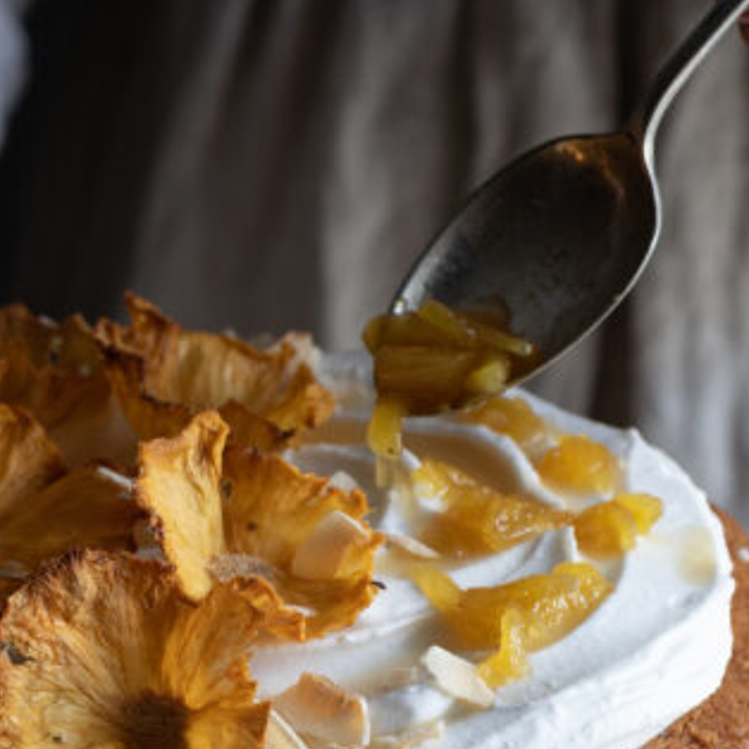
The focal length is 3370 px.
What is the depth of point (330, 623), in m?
0.594
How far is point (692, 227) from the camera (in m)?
0.911
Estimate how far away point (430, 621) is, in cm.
61.0
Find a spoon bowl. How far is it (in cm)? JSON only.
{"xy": [547, 242], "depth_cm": 69.0}
